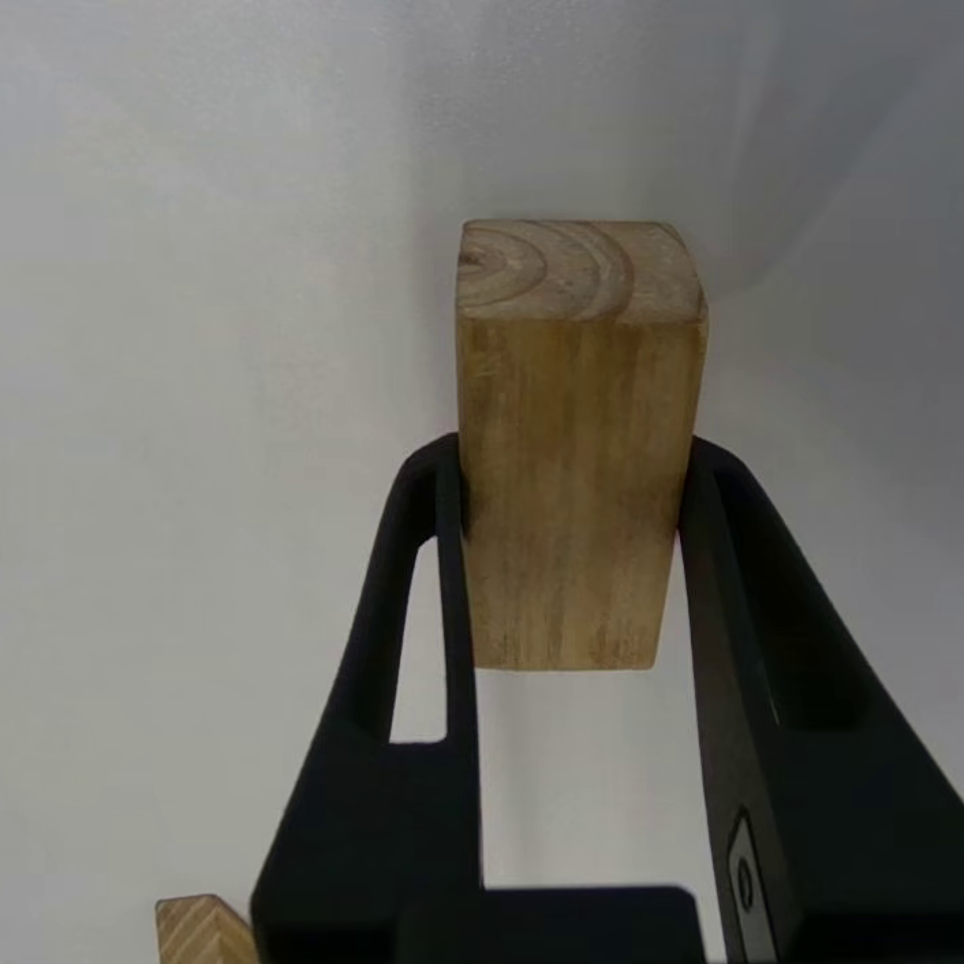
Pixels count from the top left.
the arched building block @ (576, 437) width (millimetres): 28
the arched building block @ (576, 437) estimated length (millimetres): 64
farther from lens, the arched building block @ (576, 437) or the triangular building blocks @ (204, 937): triangular building blocks
